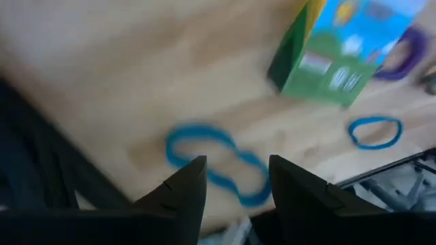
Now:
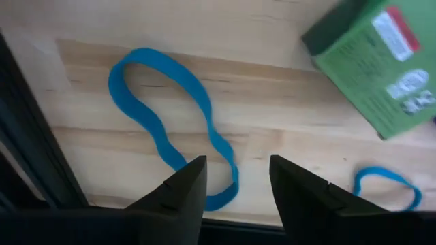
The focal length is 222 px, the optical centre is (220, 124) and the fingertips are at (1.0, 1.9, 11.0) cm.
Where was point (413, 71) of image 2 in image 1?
[337, 71]
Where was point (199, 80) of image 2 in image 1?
[221, 128]
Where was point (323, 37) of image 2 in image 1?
[279, 77]
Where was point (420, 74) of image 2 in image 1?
[342, 70]
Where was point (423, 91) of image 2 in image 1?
[350, 76]
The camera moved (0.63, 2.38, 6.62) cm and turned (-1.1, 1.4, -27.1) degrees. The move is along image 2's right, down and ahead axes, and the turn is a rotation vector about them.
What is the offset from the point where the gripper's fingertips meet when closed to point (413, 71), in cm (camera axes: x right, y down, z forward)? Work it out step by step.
Match in image 1: (337, 71)
Lens distortion: small
Without the rotation = (337, 71) rotated by (1.1, -1.4, 27.1) degrees = (343, 125)
Shift in x = 343 − 413 = -70 px
Pixels from centre = 343 − 220 = 123 px
Depth = (focal length × move right − pixels from centre × move ahead) ÷ shift = (222 × 0.63 − 123 × 6.62) ÷ (-70) = (139.86 − 814.26) ÷ (-70) = -674.4 ÷ (-70) = 9.6 cm
Right of the camera = (x − centre x) × depth ÷ focal length = (413 − 220) × 9.6 ÷ 222 = 8.3 cm
Down from the camera = (y − centre y) × depth ÷ focal length = (71 − 124) × 9.6 ÷ 222 = -2.3 cm
From the fingertips = (right, down, depth) − fingertips = (8.3, -2.3, 9.6) − (1.0, 1.9, 11.0) = (7.3, -4.2, -1.4) cm
Between the fingers? no
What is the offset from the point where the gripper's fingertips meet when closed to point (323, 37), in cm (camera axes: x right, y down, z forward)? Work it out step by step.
Match in image 1: (279, 77)
Lens distortion: small
Without the rotation = (279, 77) rotated by (1.1, -1.4, 27.1) degrees = (289, 104)
Shift in y = 104 − 37 = 67 px
Pixels from centre = 104 − 124 = -20 px
Depth = (focal length × move down − pixels from centre × move ahead) ÷ shift = (222 × 2.38 − (-20) × 6.62) ÷ 67 = (528.36 − (-132.4)) ÷ 67 = 660.76 ÷ 67 = 9.9 cm
Right of the camera = (x − centre x) × depth ÷ focal length = (323 − 220) × 9.9 ÷ 222 = 4.6 cm
Down from the camera = (y − centre y) × depth ÷ focal length = (37 − 124) × 9.9 ÷ 222 = -3.9 cm
From the fingertips = (right, down, depth) − fingertips = (4.6, -3.9, 9.9) − (1.0, 1.9, 11.0) = (3.6, -5.8, -1.1) cm
Between the fingers? no
